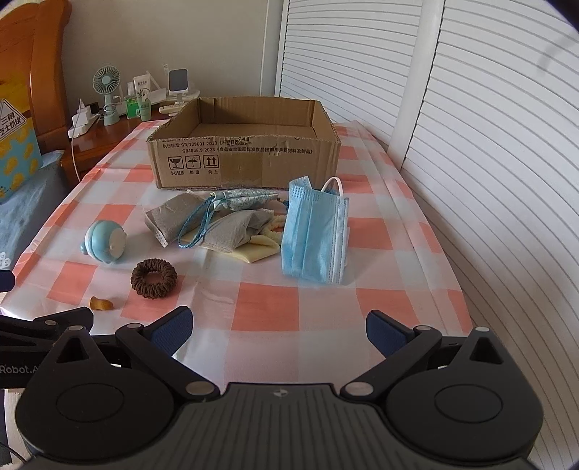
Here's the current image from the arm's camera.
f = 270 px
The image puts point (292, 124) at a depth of 21 inches.
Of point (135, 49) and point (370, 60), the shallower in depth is point (370, 60).
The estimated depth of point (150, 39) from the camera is 27 inches.
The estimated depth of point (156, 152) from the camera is 12 inches.
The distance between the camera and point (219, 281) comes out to 10 inches.
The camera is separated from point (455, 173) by 15 inches.
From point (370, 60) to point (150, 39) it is 32 inches.
